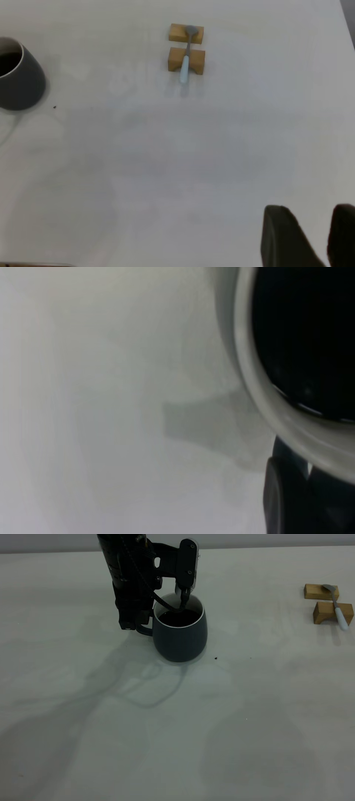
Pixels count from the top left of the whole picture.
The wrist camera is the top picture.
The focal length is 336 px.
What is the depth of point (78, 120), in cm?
54.1
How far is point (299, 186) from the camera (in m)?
0.491
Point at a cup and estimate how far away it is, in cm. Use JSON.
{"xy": [19, 80], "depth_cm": 50.7}
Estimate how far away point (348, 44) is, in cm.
62.4
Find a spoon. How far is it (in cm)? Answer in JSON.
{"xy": [186, 58], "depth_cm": 57.0}
